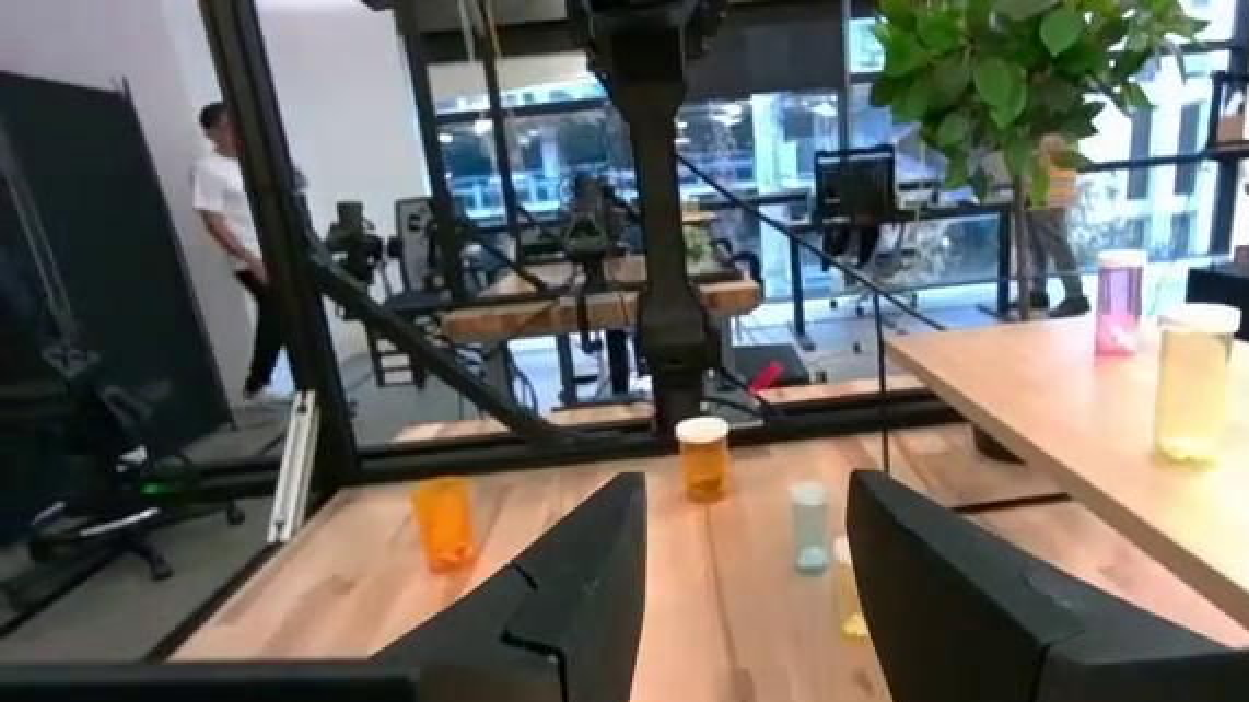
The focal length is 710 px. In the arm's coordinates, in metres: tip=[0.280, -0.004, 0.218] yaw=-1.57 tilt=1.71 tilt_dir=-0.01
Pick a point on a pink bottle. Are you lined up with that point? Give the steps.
Pink bottle: pixel (1121, 263)
Where the gripper would land, going straight down: below the image
Gap right in the image ~ 0.242 m
Gap up in the image ~ 0.327 m
Image right, in the arm's axes = (cos(yaw), sin(yaw)) = (cos(-1.57), sin(-1.57)) = (0.001, -1.000)
Image up, in the arm's axes = (-sin(yaw), cos(yaw)) = (1.000, 0.001)
Move = gap right * image right + gap up * image up = 0.242 * (0.001, -1.000) + 0.327 * (1.000, 0.001) = (0.327, -0.242) m
Target = tip + move = (0.280, -0.004) + (0.327, -0.242) = (0.607, -0.246) m
Distance to move = sqrt(0.327**2 + (-0.242)**2) = 0.407 m
Lined up (within 0.02 m)? 0.407 >= 0.02, so no
